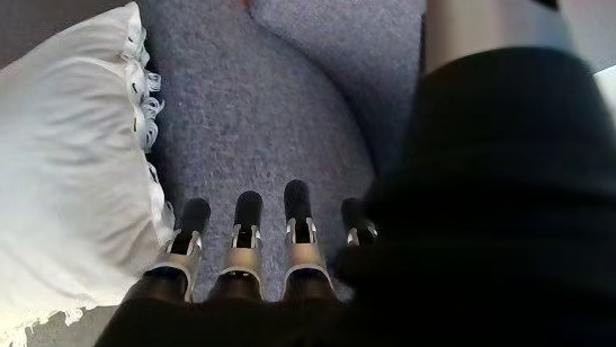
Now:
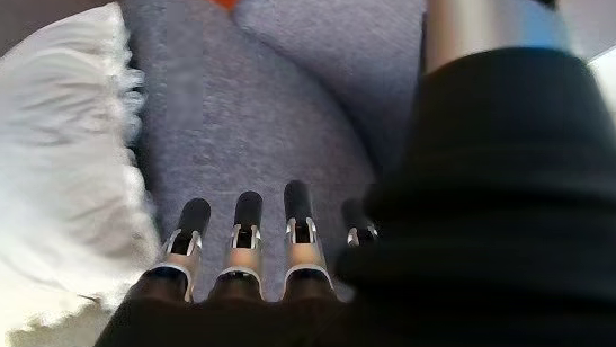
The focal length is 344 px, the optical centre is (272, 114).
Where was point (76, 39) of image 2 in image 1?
[99, 46]
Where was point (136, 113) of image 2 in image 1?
[153, 119]
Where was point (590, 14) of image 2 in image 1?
[606, 24]
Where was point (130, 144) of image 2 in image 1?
[151, 154]
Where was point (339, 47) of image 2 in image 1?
[353, 43]
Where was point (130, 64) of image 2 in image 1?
[147, 67]
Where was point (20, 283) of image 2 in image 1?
[53, 294]
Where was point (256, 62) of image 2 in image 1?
[271, 60]
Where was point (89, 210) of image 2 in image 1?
[119, 231]
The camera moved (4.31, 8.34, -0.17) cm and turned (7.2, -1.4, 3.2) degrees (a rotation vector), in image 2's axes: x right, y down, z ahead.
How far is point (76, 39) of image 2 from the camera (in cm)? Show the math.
Match in image 1: (99, 46)
Lens distortion: small
With the camera's turn undone = (99, 46) rotated by (-7.2, 1.4, -3.2) degrees = (110, 100)
Shift in y = 100 − 39 = 61 px
Pixels from centre = 100 − 114 = -14 px
Depth = (focal length × move down − pixels from centre × move ahead) ÷ shift = (344 × 8.34 − (-14) × (-0.17)) ÷ 61 = (2868.96 − 2.38) ÷ 61 = 2866.58 ÷ 61 = 47.0 cm
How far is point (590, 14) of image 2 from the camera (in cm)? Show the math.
Match in image 1: (606, 24)
Lens distortion: small
With the camera's turn undone = (606, 24) rotated by (-7.2, 1.4, -3.2) degrees = (609, 49)
Shift in y = 49 − 14 = 35 px
Pixels from centre = 49 − 114 = -65 px
Depth = (focal length × move down − pixels from centre × move ahead) ÷ shift = (344 × 8.34 − (-65) × (-0.17)) ÷ 35 = (2868.96 − 11.05) ÷ 35 = 2857.91 ÷ 35 = 81.7 cm
